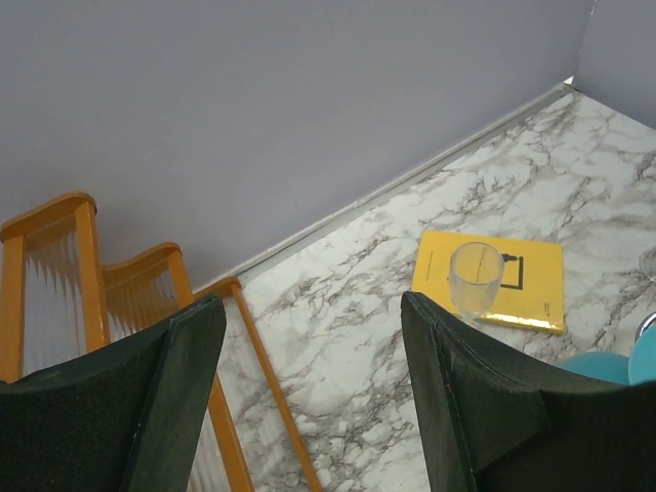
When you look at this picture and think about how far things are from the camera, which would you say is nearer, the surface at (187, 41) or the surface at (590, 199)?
surface at (187, 41)
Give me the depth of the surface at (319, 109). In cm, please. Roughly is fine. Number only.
61
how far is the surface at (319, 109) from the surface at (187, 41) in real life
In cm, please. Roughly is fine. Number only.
21
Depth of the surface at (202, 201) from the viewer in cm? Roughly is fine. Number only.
62
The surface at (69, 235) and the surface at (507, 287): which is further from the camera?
surface at (507, 287)
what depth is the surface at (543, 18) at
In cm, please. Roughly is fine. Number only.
72
